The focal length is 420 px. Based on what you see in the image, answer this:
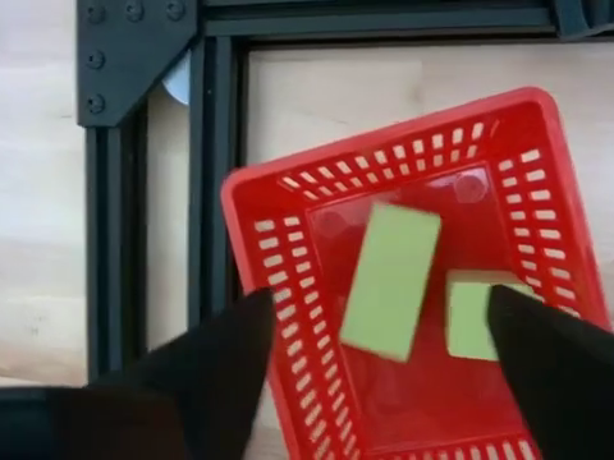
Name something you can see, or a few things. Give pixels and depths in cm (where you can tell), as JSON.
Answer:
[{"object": "green brick", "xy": [389, 281], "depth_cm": 16.6}, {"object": "green cube", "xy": [479, 314]}]

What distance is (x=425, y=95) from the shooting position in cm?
18.2

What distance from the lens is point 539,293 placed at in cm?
15.6

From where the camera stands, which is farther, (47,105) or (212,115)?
(47,105)

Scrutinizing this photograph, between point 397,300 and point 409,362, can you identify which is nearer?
point 397,300

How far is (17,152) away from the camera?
0.236 meters

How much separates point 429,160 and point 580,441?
0.116 m

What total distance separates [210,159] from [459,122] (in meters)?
0.113

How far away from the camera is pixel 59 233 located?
235mm

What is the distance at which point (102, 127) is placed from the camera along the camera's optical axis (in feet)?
0.656

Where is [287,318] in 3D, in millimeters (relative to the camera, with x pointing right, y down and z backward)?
(-7, 35, -163)

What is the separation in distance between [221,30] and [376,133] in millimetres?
95

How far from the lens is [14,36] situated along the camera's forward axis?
8.95 inches

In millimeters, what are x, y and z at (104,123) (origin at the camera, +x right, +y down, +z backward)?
(-91, -48, -196)

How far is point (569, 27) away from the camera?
14.5 cm

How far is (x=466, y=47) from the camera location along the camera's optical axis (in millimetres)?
176

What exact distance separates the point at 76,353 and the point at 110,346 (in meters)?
0.044

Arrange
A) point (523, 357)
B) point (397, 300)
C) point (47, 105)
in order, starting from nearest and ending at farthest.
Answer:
point (523, 357) < point (397, 300) < point (47, 105)
